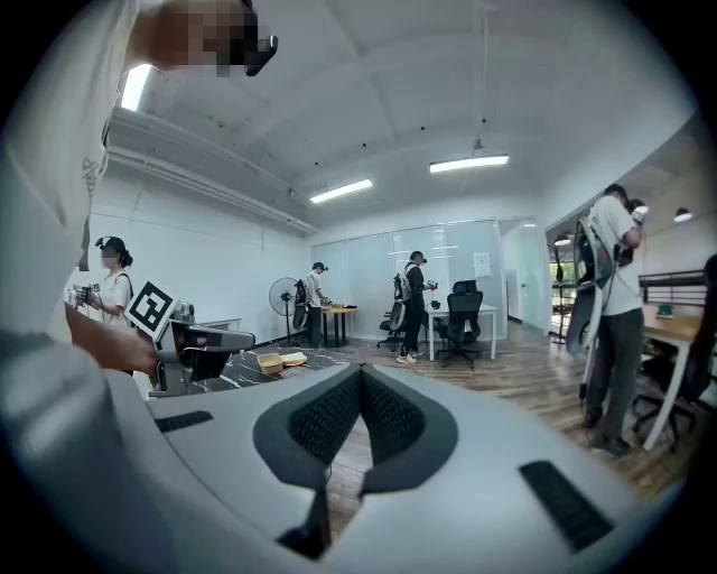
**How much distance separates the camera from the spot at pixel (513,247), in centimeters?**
About 298.5 centimeters.

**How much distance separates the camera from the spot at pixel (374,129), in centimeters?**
About 215.8 centimeters.

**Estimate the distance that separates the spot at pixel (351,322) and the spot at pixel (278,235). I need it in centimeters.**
About 261.0 centimeters.

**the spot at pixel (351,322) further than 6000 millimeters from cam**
No.

